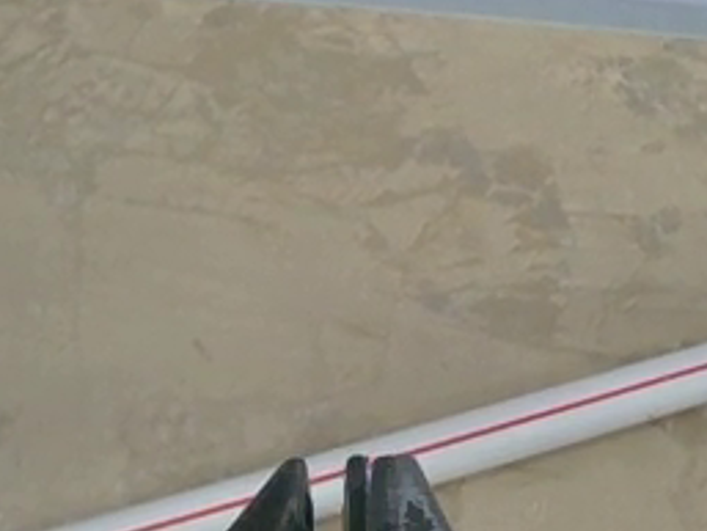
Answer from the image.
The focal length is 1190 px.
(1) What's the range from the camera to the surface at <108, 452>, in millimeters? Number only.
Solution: 484
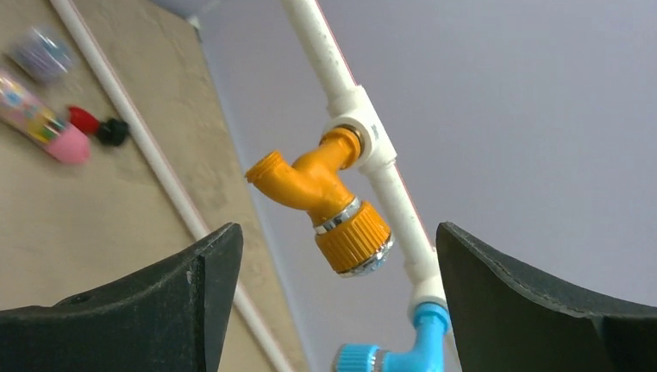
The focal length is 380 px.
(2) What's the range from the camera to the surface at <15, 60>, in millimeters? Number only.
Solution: 462
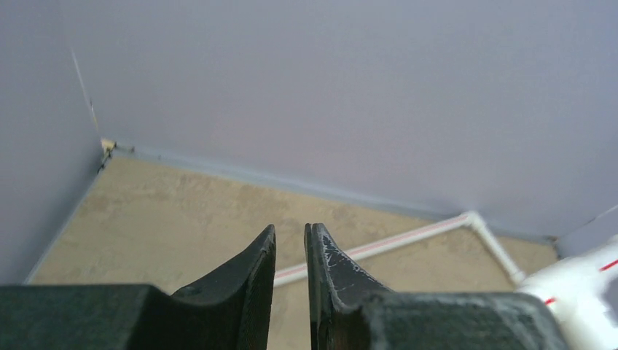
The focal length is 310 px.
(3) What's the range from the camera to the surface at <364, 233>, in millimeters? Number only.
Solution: 690
